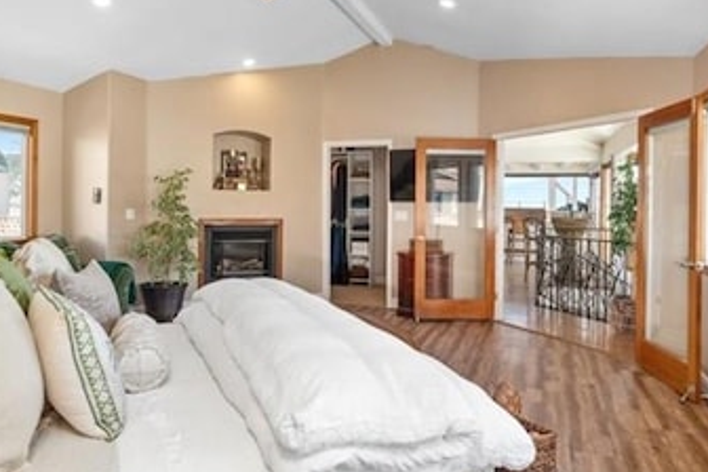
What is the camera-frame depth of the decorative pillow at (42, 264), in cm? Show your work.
Edge pixels: (21, 244), (50, 285)
Physical size parallel to the image plane ≈ 24.2 cm
Apparent size = √((50 − 21)² + (285 − 244)²) = 50 px
Focal length ≈ 570 px
Distance from the camera = focal length × physical size / apparent size = 570 × 24.2 / 50 = 275.9 cm
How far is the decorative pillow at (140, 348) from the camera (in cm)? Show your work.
Edge pixels: (128, 312), (153, 390)
Physical size parallel to the image plane ≈ 29.0 cm
Apparent size = √((153 − 128)² + (390 − 312)²) = 82 px
Distance from the camera = focal length × physical size / apparent size = 570 × 29.0 / 82 = 201.6 cm
